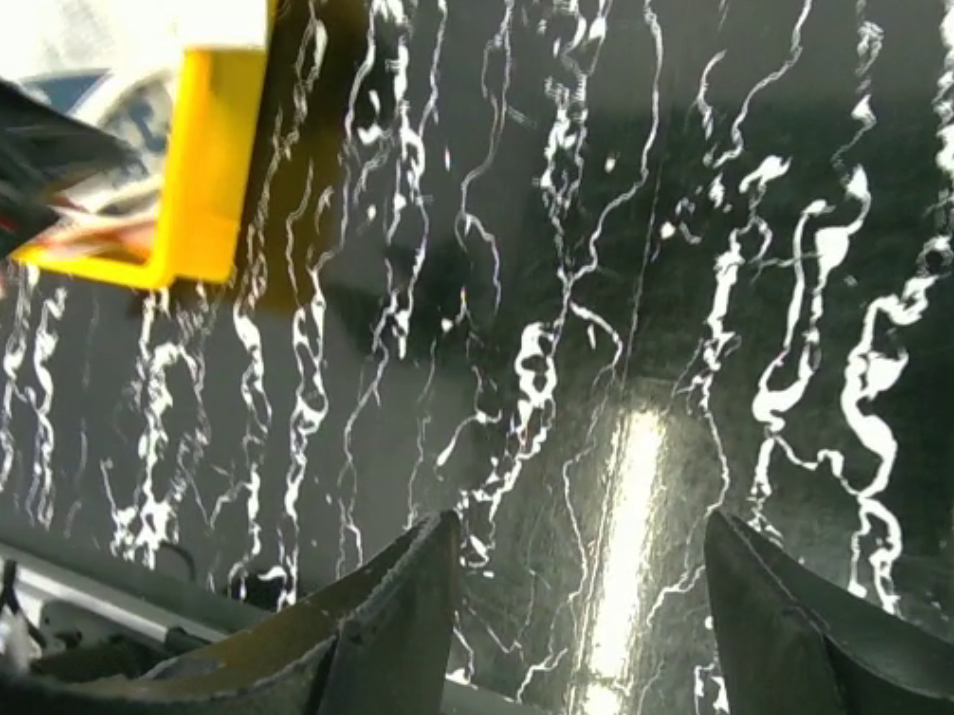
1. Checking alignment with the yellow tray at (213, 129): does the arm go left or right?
Left.
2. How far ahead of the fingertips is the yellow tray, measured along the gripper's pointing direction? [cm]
~35.0 cm.
